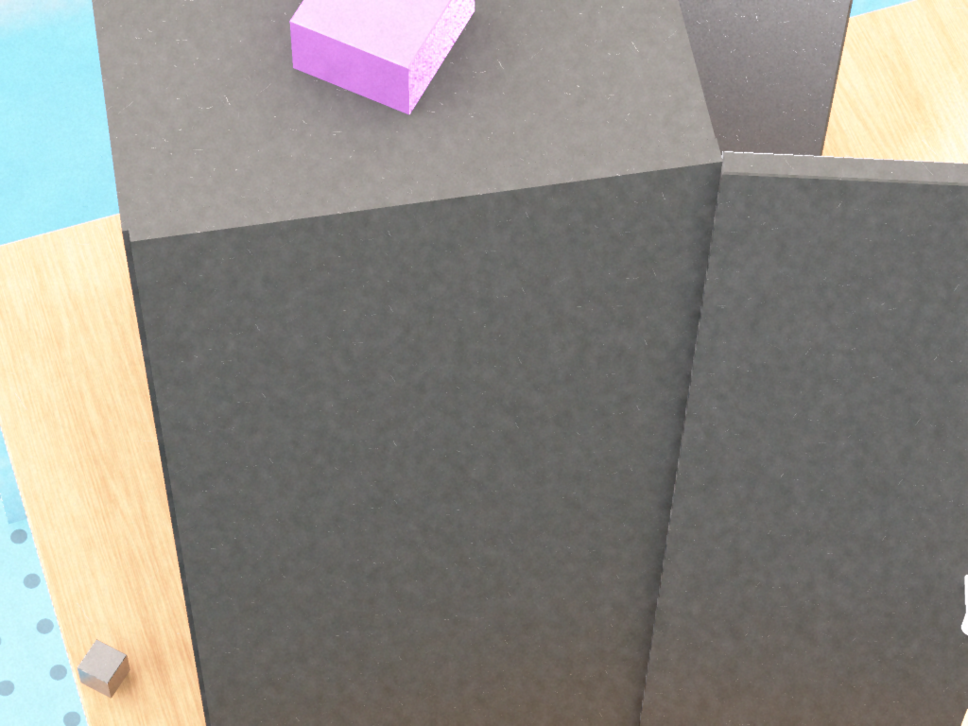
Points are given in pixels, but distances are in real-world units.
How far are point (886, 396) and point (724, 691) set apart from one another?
0.399 m

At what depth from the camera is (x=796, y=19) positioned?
6.233ft

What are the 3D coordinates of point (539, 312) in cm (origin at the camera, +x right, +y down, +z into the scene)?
(2.9, -2.7, 148.3)

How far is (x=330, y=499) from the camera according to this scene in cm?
161.6

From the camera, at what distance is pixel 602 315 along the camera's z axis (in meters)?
1.496

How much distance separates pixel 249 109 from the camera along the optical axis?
140.6 cm

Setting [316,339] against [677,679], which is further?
[677,679]

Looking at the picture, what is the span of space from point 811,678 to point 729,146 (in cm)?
40.7

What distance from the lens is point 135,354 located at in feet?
7.087

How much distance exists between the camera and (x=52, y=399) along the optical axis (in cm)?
213.8

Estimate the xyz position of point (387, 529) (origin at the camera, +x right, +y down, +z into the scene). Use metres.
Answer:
(-0.057, 0.099, 1.659)

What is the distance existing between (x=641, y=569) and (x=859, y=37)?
72.8cm

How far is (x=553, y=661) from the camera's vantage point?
185.6 centimetres

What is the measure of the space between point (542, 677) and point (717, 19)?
0.466m

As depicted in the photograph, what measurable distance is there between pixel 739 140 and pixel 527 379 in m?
0.547

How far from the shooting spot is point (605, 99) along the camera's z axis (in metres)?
1.412

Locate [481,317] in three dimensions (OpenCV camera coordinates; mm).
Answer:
(-1, -24, 1477)

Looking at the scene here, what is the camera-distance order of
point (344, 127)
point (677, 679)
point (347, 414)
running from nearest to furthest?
point (344, 127)
point (347, 414)
point (677, 679)

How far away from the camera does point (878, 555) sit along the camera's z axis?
1724mm

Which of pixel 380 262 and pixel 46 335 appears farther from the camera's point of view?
pixel 46 335

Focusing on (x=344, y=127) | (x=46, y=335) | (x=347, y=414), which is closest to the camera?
(x=344, y=127)

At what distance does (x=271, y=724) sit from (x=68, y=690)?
1.005m
